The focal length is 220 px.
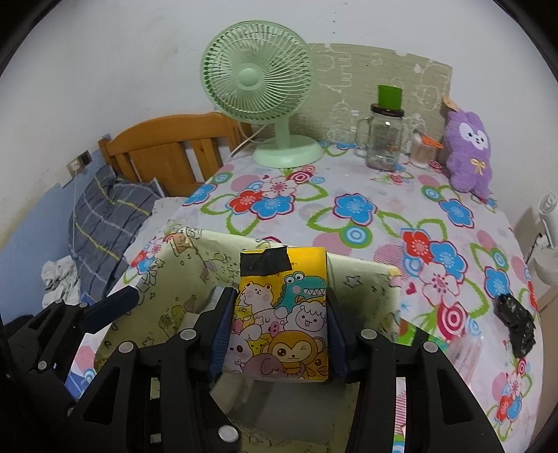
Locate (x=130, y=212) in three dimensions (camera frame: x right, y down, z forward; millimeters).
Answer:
(-595, -107, 722)

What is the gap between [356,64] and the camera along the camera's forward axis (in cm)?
37.0

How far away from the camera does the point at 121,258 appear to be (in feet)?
2.173

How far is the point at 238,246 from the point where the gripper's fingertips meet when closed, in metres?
0.065

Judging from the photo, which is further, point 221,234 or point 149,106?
point 149,106

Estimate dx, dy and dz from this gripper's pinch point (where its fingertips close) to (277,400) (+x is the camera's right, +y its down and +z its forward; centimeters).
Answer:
(-0.1, 11.2, 2.7)

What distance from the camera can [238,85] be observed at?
0.989 feet

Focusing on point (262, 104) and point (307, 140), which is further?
point (307, 140)

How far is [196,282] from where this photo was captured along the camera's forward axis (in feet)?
0.699

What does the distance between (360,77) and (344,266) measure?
1.669ft

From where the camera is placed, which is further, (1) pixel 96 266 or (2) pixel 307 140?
(1) pixel 96 266

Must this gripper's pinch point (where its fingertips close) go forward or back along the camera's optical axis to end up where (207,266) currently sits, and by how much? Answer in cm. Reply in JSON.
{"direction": "forward", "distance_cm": 9.0}

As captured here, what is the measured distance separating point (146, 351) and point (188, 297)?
14.3cm

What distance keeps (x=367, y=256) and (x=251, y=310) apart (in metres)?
0.211

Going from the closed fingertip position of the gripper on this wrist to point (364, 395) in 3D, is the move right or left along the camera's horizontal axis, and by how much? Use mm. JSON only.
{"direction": "right", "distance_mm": 25}

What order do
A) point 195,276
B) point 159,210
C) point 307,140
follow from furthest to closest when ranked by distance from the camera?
point 159,210 > point 307,140 > point 195,276

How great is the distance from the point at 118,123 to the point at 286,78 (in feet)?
3.136

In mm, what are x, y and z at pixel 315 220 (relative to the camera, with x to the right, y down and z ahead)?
(59, -28, 327)

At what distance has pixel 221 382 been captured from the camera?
16.8cm

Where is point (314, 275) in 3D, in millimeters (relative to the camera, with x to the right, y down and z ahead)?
(19, 19, 110)

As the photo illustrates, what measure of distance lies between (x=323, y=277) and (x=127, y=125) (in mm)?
1101

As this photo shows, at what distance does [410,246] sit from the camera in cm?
26.9

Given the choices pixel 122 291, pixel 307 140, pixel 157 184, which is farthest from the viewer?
pixel 157 184

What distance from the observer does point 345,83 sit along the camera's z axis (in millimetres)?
418

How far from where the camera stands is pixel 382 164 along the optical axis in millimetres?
404

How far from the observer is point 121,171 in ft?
3.066

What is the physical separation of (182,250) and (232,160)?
39.7 cm
